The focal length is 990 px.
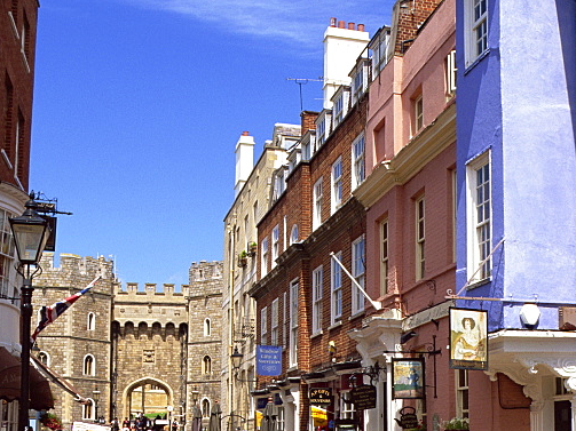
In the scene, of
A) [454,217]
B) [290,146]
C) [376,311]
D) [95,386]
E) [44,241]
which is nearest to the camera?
[44,241]

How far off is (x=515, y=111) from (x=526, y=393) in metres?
4.44

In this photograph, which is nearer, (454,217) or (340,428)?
(454,217)

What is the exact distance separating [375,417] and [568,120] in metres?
9.85

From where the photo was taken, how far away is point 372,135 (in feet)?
79.3

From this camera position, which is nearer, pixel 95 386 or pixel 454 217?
pixel 454 217

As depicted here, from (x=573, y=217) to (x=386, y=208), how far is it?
8.02 meters

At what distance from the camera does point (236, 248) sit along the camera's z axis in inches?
1861

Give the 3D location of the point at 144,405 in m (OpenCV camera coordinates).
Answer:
(-10.77, 14.35, 74.73)

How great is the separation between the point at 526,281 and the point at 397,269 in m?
7.06

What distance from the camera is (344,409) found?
82.7ft

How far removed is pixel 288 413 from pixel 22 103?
512 inches

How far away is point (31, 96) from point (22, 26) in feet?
7.67

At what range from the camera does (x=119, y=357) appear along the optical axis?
7358cm

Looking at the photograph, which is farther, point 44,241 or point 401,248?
point 401,248

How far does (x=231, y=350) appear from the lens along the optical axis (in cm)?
4579

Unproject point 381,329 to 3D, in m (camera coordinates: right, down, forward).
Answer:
(2.01, 2.45, 20.95)

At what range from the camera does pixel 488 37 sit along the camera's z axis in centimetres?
1591

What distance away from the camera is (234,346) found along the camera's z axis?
1778 inches

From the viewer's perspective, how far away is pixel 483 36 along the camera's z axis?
54.1 ft

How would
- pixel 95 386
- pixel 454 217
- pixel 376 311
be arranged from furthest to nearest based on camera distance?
1. pixel 95 386
2. pixel 376 311
3. pixel 454 217

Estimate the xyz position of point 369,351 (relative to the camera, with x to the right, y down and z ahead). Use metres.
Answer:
(1.86, 3.12, 22.43)

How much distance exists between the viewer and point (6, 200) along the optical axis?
70.8ft
